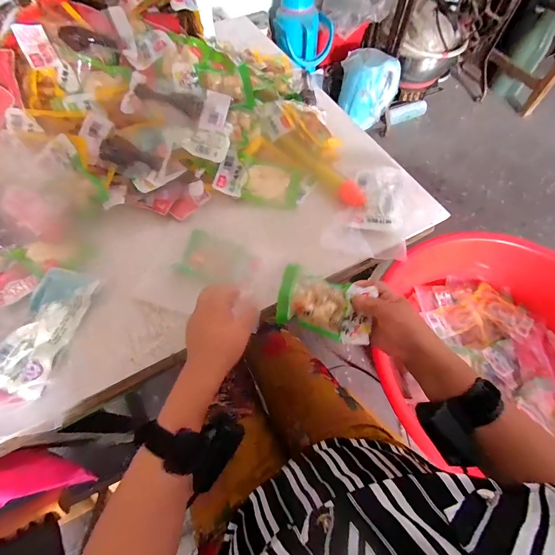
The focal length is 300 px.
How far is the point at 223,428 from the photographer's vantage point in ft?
1.053

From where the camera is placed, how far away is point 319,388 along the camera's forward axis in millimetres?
474

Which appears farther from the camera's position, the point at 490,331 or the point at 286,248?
the point at 490,331

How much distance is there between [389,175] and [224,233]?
301mm

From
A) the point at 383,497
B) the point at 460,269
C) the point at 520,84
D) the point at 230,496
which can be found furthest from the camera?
the point at 520,84

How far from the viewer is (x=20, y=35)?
0.454m

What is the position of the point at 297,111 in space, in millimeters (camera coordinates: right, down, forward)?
(36, -305, 541)

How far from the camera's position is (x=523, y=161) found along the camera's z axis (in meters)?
1.165

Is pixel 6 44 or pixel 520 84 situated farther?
pixel 520 84

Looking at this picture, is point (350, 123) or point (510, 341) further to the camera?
point (510, 341)

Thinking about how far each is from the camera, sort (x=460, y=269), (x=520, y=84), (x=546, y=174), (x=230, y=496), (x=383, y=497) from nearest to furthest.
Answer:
(x=383, y=497), (x=230, y=496), (x=460, y=269), (x=546, y=174), (x=520, y=84)

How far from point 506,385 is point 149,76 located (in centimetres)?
106.5

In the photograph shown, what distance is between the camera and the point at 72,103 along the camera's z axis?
1.595 ft

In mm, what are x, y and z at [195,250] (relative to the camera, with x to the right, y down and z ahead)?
(-124, -42, 448)

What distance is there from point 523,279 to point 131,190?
39.60 inches

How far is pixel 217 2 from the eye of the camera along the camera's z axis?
1.088 meters

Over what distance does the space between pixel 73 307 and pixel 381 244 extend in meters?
0.449

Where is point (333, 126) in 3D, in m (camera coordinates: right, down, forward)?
(0.111, -0.299, 0.587)

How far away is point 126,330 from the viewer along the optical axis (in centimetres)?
40.2

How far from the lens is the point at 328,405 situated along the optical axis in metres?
0.459

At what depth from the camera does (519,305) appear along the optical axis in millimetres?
881

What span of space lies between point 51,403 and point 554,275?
1079 mm

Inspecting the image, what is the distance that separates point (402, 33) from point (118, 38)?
38.16 inches
